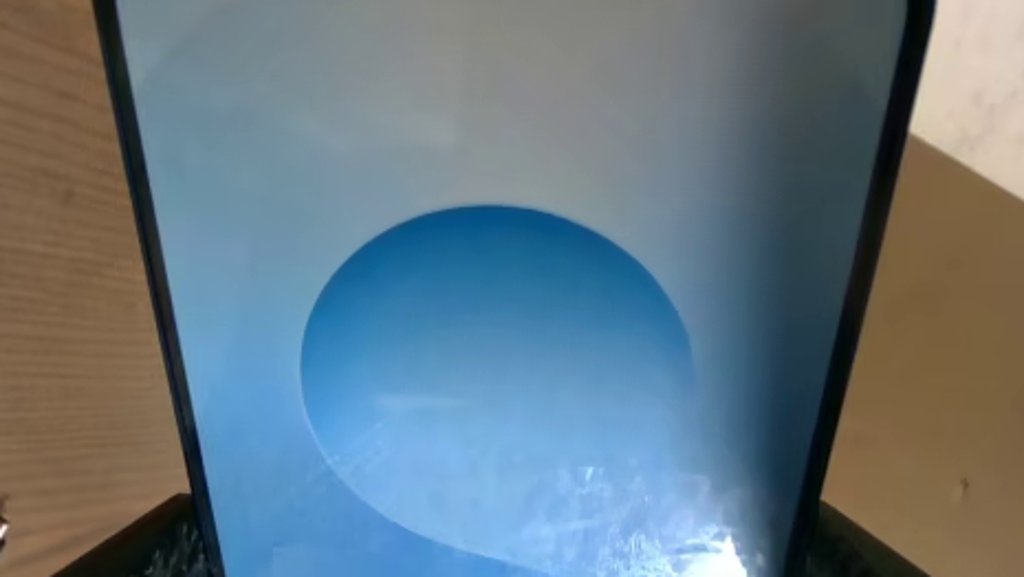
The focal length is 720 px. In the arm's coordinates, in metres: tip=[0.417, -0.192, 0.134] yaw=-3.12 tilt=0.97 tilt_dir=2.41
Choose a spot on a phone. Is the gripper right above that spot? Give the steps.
Phone: pixel (514, 115)
Spot straight below the gripper: (499, 537)
Gap right in the image ~ 0.024 m
Gap up in the image ~ 0.045 m
Image right, in the arm's axes = (cos(yaw), sin(yaw)) = (cos(-3.12), sin(-3.12)) = (-1.000, -0.022)
Image up, in the arm's axes = (-sin(yaw), cos(yaw)) = (0.022, -1.000)
Move = gap right * image right + gap up * image up = 0.024 * (-1.000, -0.022) + 0.045 * (0.022, -1.000) = (-0.023, -0.046) m
New position = tip + move = (0.417, -0.192) + (-0.023, -0.046) = (0.394, -0.238) m
Distance to move = sqrt((-0.023)**2 + (-0.046)**2) = 0.051 m
Lined up (within 0.02 m)? 0.051 >= 0.02, so no
